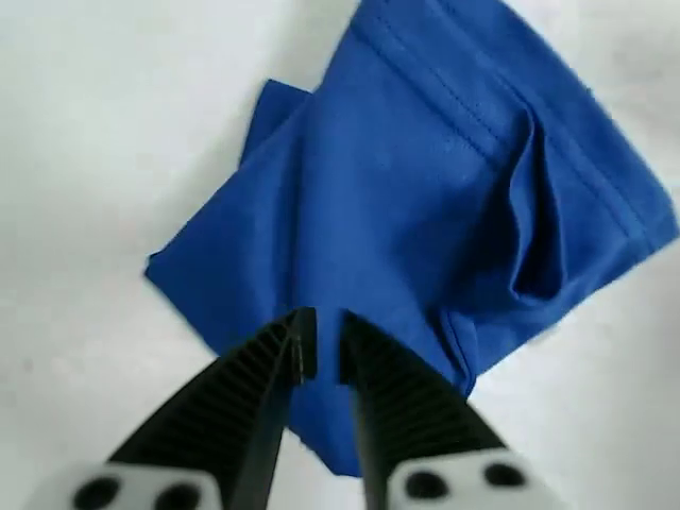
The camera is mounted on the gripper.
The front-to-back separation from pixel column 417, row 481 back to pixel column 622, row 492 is 0.167m.
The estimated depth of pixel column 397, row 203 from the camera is 0.203m.
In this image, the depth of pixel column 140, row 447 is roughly 0.083m.
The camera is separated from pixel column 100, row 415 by 0.245m.
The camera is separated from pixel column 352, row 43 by 0.189m.
